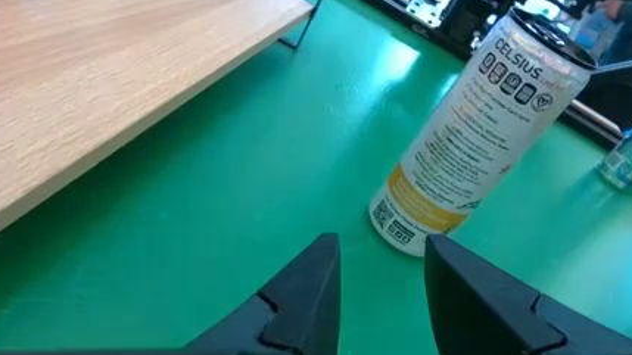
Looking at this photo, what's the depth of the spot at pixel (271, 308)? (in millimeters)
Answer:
That's 70 millimeters.
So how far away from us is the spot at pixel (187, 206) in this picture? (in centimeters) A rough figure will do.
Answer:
The spot at pixel (187, 206) sits about 28 centimeters away.
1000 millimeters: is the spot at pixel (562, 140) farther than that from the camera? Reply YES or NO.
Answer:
NO
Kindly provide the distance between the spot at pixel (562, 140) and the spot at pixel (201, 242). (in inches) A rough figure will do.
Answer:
roughly 23 inches
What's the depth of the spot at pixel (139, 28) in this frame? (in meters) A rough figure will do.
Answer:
Estimated at 0.29 meters.
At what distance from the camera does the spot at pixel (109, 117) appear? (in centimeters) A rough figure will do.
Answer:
Roughly 22 centimeters.
